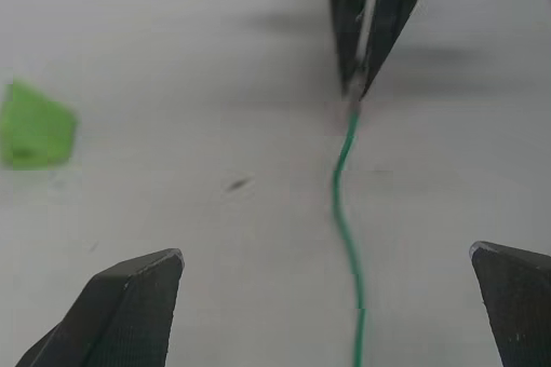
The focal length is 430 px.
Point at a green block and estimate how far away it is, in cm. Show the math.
Position in the image: (36, 127)
Endpoints: (28, 169), (42, 95)
Span in the image = sqrt((42 - 28)^2 + (169 - 95)^2) = 75 px
True span ≈ 3.5 cm
Distance from the camera = focal length * true span / span in the image = 430 * 3.5 / 75 = 20.1 cm
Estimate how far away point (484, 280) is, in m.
0.097
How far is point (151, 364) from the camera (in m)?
0.081
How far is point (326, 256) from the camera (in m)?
0.161
